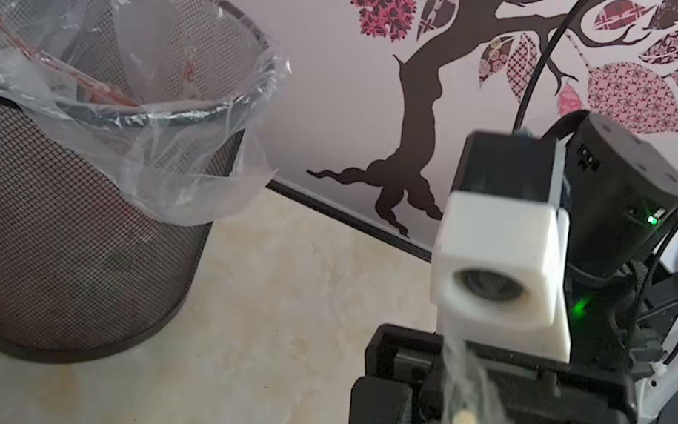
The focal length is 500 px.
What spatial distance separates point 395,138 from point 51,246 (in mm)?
456

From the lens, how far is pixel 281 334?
589 millimetres

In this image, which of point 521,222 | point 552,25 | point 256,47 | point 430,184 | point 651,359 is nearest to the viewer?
point 521,222

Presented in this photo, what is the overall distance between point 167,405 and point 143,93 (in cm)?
27.4

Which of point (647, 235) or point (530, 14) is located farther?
point (530, 14)

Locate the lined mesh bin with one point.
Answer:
(59, 246)

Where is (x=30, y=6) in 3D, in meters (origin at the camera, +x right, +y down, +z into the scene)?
(-0.243, -0.160, 0.463)

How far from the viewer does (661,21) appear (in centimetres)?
54.8

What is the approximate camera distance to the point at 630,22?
22.04 inches

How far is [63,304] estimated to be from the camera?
0.46 meters

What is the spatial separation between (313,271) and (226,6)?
1.038 feet

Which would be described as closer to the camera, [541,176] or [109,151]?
[541,176]

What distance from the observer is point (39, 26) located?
1.556 ft

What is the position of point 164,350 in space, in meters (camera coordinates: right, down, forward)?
(-0.158, 0.122, 0.540)

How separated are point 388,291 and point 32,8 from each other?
0.46 m

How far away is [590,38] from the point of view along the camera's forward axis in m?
0.58

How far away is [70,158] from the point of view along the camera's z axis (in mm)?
371

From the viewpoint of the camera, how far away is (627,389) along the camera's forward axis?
0.543 ft
